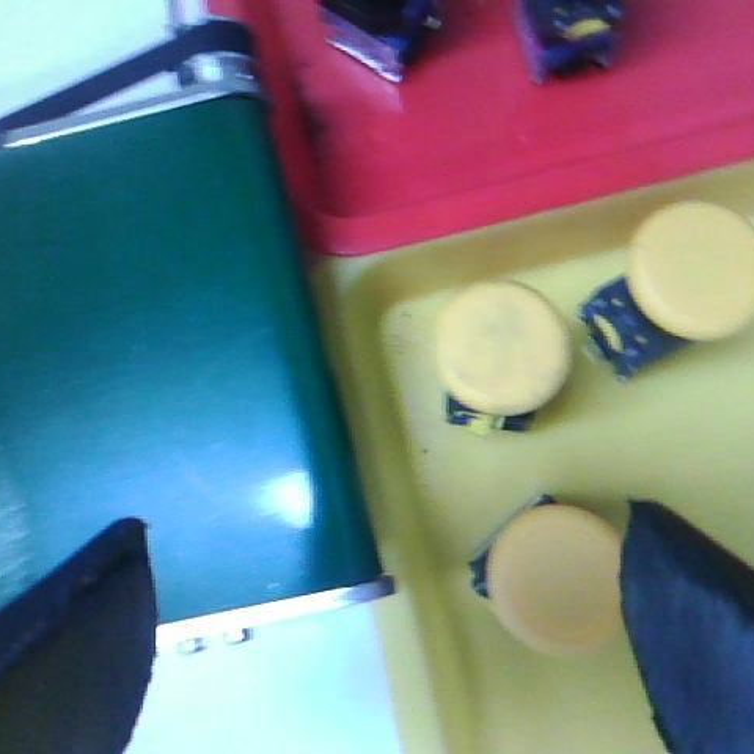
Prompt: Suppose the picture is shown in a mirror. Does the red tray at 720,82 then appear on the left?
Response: yes

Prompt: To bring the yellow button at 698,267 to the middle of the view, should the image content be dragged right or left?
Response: left

